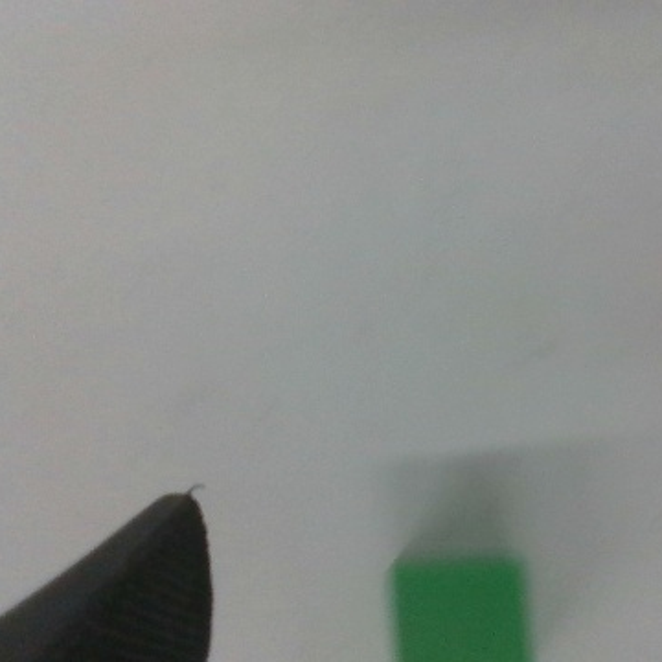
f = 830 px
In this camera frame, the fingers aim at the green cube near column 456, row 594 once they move down.
